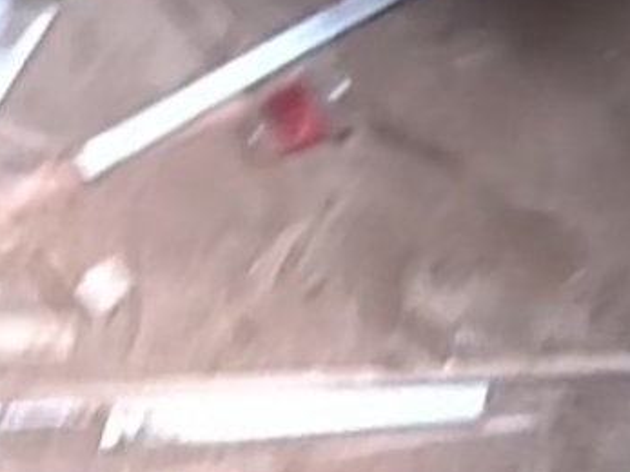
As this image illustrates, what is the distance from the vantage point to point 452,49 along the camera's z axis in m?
1.676

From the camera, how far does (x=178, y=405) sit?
151.3 cm

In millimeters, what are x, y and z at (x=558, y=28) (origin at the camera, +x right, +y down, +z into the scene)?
(291, -249, 1699)

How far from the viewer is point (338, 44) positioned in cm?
165.0

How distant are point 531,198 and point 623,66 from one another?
21.0 centimetres

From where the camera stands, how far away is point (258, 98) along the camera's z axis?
1.628 meters

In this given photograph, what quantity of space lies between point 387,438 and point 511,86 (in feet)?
1.477

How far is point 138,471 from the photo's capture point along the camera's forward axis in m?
1.484

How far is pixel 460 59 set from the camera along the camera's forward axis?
167.3 cm

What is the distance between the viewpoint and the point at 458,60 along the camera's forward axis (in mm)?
1673

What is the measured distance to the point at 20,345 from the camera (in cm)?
152.6

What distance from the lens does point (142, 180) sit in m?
1.597

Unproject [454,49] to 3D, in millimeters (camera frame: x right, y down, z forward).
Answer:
(165, -220, 1676)

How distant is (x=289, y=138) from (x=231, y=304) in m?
0.204

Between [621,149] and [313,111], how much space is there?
1.175ft

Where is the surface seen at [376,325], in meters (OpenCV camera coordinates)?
(0.067, 0.097, 1.548)

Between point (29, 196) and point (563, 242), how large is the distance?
600 mm

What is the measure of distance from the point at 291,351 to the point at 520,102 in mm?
406
